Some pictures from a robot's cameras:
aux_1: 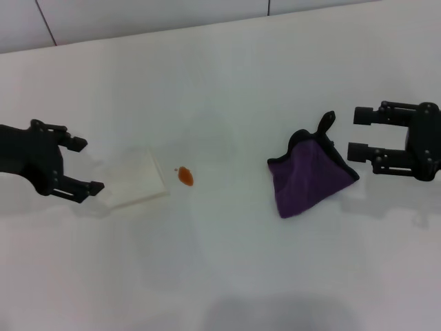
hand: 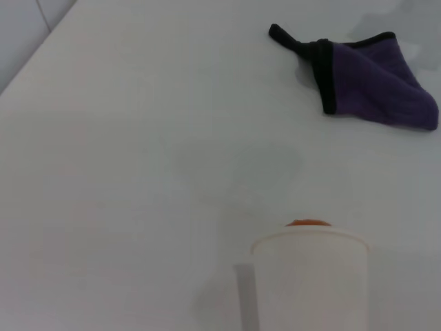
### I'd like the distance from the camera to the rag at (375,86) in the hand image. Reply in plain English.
The camera is 37.1 centimeters from the rag at (375,86) in the hand image.

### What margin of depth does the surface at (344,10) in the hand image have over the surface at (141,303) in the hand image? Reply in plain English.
Around 19.5 centimeters, I think.

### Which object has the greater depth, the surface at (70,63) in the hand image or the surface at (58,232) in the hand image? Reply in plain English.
the surface at (70,63) in the hand image

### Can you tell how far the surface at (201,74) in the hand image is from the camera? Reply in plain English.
43.1 centimeters or so.

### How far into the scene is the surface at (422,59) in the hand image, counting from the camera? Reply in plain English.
Maybe 42.4 centimeters.

